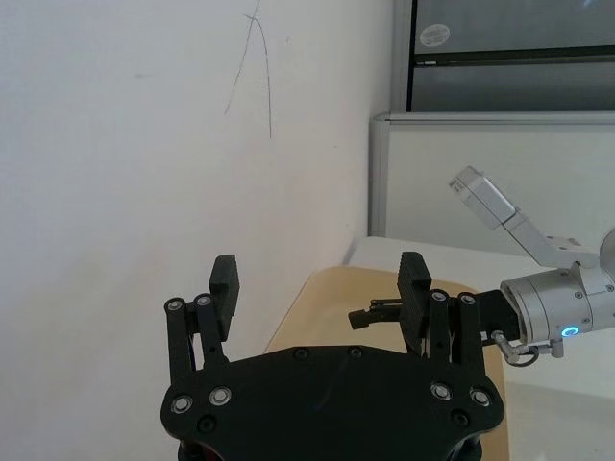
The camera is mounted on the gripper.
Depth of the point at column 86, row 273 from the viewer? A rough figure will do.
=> 20 centimeters
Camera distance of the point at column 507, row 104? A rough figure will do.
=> 102 centimeters
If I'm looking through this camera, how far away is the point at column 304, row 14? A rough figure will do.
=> 40 centimeters
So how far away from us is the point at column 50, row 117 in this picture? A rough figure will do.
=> 17 centimeters
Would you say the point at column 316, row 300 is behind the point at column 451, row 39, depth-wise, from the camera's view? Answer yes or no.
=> No
